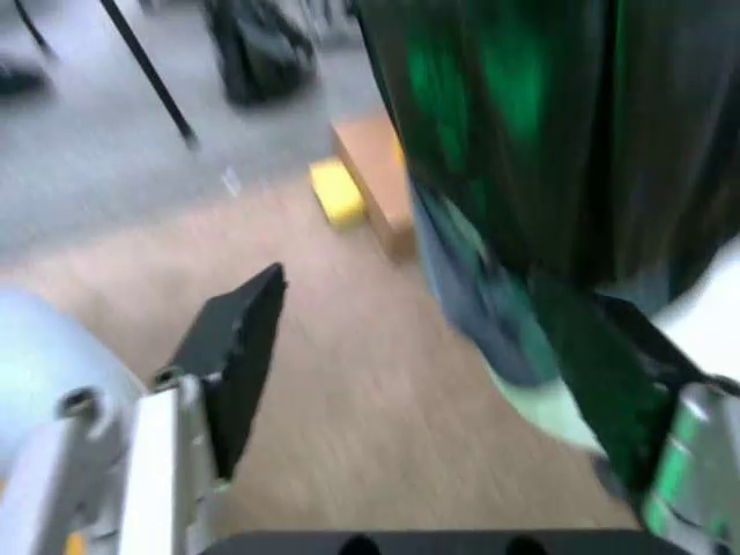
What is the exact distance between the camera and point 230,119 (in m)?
0.89

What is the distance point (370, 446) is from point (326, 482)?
0.06 metres

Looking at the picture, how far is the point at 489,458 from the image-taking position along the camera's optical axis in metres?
0.45

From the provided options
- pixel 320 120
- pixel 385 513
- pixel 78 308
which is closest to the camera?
pixel 385 513

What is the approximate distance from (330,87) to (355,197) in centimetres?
43.1

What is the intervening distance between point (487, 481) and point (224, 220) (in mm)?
528

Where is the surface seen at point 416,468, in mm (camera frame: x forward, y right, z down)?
(443, 63, 170)

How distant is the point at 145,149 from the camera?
82.1cm

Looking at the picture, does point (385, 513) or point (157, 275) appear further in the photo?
point (157, 275)

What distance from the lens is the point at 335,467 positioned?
44.0cm

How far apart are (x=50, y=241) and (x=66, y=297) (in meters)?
0.13

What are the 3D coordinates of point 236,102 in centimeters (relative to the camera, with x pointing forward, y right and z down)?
(92.9, -31.4, -32.4)

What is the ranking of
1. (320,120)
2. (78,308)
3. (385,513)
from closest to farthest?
(385,513), (78,308), (320,120)

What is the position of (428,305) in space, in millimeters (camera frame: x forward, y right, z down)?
(590, 101, 34)

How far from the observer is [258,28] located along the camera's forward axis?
2.823ft

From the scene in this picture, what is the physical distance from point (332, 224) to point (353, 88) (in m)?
0.45

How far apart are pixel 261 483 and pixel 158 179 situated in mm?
557

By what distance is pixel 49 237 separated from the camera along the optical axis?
0.67 meters

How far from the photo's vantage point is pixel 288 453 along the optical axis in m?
0.45

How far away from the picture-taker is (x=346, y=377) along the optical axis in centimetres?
51.2

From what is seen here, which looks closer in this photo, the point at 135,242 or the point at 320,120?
the point at 135,242

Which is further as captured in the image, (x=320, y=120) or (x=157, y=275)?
(x=320, y=120)

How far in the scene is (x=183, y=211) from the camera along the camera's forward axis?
2.335ft
